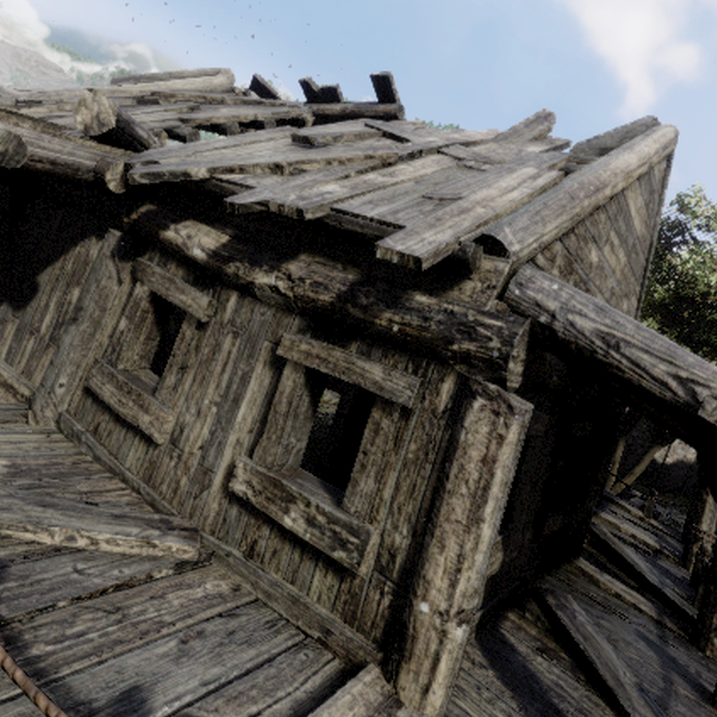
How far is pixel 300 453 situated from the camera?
4817mm

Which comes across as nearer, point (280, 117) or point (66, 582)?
point (66, 582)

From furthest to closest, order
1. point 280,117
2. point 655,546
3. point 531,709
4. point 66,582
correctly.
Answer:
point 655,546 → point 280,117 → point 531,709 → point 66,582

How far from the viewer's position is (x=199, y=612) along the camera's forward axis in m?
4.03

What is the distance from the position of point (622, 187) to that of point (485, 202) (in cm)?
235

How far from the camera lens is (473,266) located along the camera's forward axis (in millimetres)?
3745

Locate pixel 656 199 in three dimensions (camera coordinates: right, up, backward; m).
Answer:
(4.40, 2.36, -7.68)

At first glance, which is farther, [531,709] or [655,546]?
[655,546]

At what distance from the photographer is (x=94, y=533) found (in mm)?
4273

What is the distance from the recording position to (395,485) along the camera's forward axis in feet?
13.1

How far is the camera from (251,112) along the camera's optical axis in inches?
331

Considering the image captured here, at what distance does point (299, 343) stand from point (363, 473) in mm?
1189

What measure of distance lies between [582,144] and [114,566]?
7.28 meters

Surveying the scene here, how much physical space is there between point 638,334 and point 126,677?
145 inches

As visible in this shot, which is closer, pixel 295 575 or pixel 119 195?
pixel 295 575

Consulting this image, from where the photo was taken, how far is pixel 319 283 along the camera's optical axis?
4510 mm

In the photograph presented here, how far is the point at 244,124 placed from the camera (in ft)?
28.8

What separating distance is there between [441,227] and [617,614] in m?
5.66

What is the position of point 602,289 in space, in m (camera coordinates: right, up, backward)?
(3.27, 0.94, -7.06)

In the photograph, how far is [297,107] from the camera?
9421mm

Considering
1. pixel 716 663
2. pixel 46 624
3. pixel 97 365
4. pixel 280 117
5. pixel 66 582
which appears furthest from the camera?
pixel 280 117

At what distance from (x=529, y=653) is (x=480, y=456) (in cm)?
272

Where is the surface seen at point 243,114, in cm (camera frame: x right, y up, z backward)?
(-175, 374, -816)
